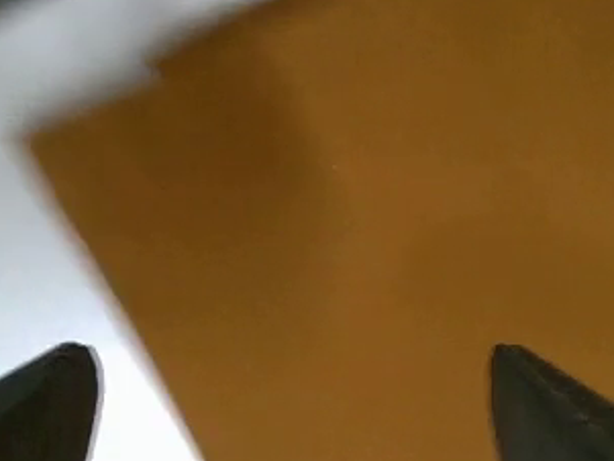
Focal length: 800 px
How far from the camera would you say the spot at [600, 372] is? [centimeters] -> 22.7 cm
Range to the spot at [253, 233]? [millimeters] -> 211 mm
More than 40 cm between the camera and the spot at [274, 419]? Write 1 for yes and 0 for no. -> 0
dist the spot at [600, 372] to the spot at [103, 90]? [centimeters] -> 15.7 cm
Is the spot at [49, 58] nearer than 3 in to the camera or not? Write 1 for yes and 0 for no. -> 0
